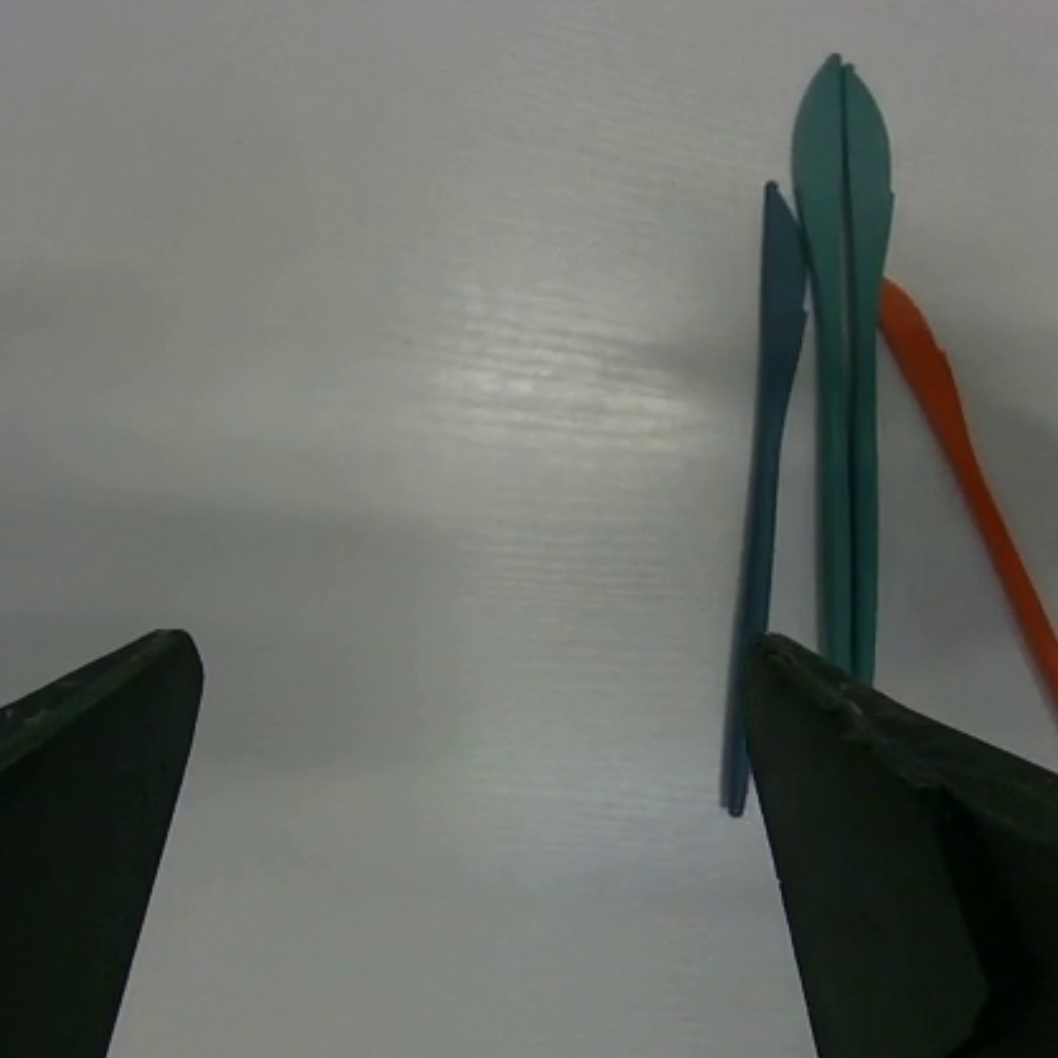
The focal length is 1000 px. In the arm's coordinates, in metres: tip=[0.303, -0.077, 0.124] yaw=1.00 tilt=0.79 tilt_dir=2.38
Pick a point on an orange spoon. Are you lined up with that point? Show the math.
Orange spoon: at (907, 328)
Spot straight below the gripper: (397, 551)
Error right in the image ~ 0.151 m
Error up in the image ~ 0.063 m
Image right, in the arm's axes = (cos(yaw), sin(yaw)) = (cos(1.00), sin(1.00)) = (0.540, 0.841)
Image up, in the arm's axes = (-sin(yaw), cos(yaw)) = (-0.841, 0.540)
Move = error right * image right + error up * image up = 0.151 * (0.540, 0.841) + 0.063 * (-0.841, 0.540) = (0.029, 0.161) m
Goal = tip + move = (0.303, -0.077) + (0.029, 0.161) = (0.332, 0.084) m
Length of the move = sqrt(0.029**2 + 0.161**2) = 0.164 m
Lined up (within 0.02 m)? 0.164 >= 0.02, so no
